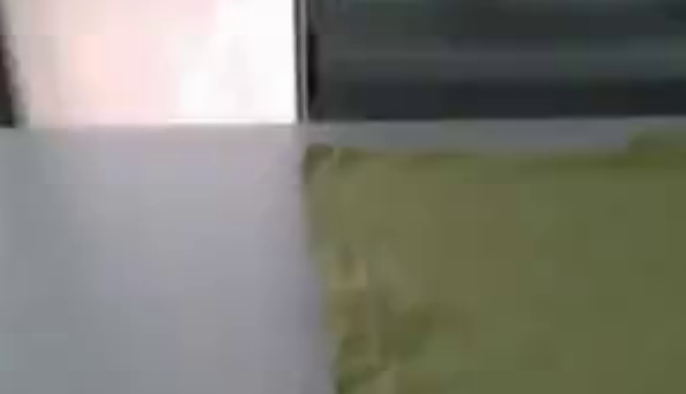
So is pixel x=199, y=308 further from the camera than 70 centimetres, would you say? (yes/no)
No
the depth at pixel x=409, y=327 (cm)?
~38.4 centimetres
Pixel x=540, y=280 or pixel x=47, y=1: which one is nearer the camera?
Pixel x=540, y=280
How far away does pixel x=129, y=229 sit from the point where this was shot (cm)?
~49.9 centimetres
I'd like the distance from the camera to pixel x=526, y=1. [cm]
~157.4 centimetres
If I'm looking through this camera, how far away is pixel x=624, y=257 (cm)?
~45.6 centimetres
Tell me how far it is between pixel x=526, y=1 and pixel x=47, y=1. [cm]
~101.7 centimetres
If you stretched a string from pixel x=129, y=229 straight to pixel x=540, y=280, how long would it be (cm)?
~25.9 centimetres
